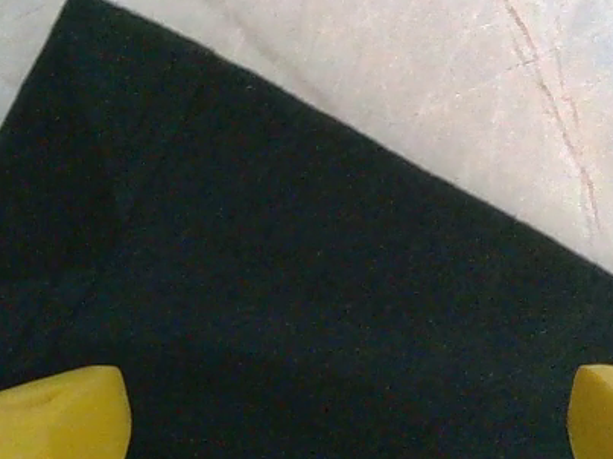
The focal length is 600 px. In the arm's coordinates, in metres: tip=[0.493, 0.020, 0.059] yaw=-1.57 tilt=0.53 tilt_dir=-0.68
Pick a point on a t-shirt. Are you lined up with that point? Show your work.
T-shirt: pixel (324, 309)
Where the gripper would land: (297, 339)
Error right in the image ≈ 0.006 m
Error up in the image ≈ 0.005 m
Image right, in the arm's axes = (cos(yaw), sin(yaw)) = (cos(-1.57), sin(-1.57)) = (0.001, -1.000)
Image up, in the arm's axes = (-sin(yaw), cos(yaw)) = (1.000, 0.001)
Move = error right · image right + error up · image up = 0.006 · (0.001, -1.000) + 0.005 · (1.000, 0.001) = (0.005, -0.006) m
Target = tip + move = (0.493, 0.020) + (0.005, -0.006) = (0.498, 0.014) m
Length of the move = √(0.005² + (-0.006)²) = 0.008 m
Lined up (within 0.02 m)? 0.008 < 0.02, so yes
